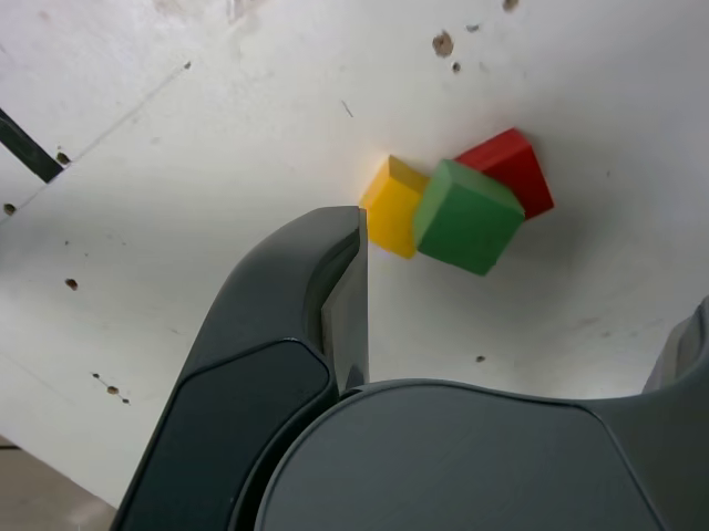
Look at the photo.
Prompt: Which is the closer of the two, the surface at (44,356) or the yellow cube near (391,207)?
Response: The yellow cube near (391,207)

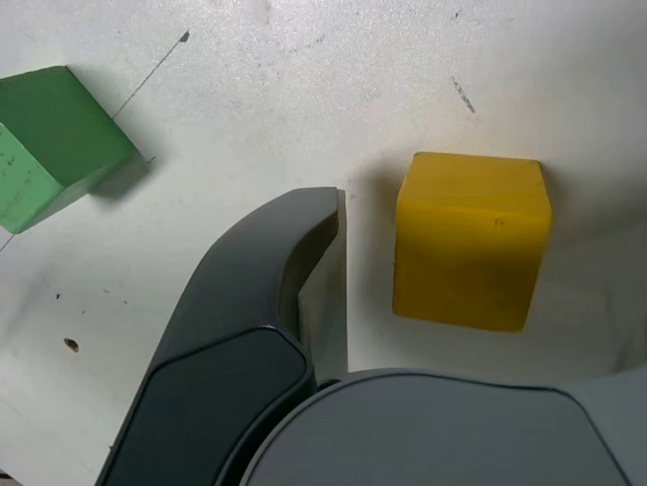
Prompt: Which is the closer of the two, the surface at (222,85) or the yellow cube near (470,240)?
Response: The yellow cube near (470,240)

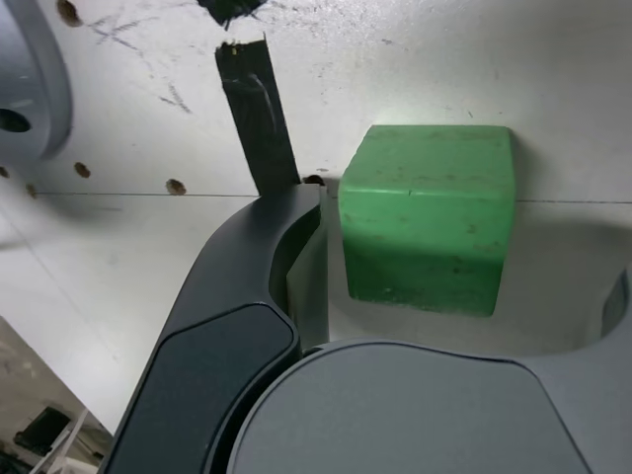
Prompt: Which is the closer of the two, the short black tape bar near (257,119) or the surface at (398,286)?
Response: The surface at (398,286)

